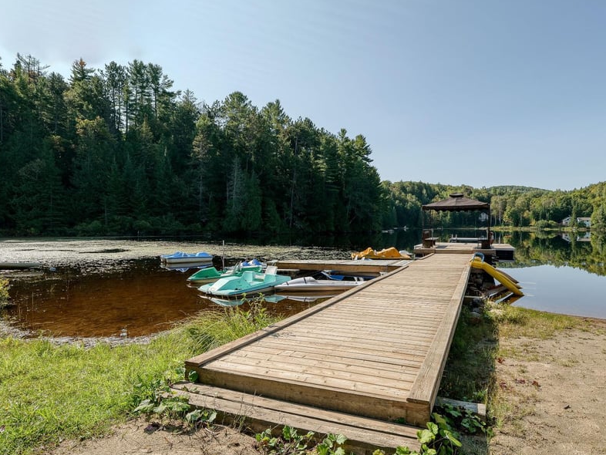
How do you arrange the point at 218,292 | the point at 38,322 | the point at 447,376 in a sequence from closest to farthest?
1. the point at 447,376
2. the point at 38,322
3. the point at 218,292

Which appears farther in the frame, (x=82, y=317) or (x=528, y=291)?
(x=528, y=291)

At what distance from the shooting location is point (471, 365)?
4982 millimetres

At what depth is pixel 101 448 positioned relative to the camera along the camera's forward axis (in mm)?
2925

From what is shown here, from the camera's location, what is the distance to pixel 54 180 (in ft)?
139

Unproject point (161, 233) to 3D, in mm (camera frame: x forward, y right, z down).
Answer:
(43960, -16629, 709)

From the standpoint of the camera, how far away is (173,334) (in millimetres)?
6637

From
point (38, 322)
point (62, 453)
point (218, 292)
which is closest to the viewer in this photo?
point (62, 453)

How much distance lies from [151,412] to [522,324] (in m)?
7.71

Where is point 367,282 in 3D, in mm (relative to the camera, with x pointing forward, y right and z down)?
(8683, 1651, 1387)

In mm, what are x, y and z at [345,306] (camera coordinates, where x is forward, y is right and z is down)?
(6297, 801, 1433)

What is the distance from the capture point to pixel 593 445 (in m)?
2.85

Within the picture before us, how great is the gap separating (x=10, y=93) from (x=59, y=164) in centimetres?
1066

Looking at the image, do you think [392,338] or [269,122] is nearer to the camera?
[392,338]

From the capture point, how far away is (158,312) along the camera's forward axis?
10.1 metres

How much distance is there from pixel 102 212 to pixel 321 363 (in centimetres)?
4723

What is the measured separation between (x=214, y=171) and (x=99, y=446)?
1915 inches

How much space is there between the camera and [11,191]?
137 feet

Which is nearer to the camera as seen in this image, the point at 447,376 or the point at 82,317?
the point at 447,376

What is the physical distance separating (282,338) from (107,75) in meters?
69.1

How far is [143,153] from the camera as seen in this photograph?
164 ft

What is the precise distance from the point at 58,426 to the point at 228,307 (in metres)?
7.49

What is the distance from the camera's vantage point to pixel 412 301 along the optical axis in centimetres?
652
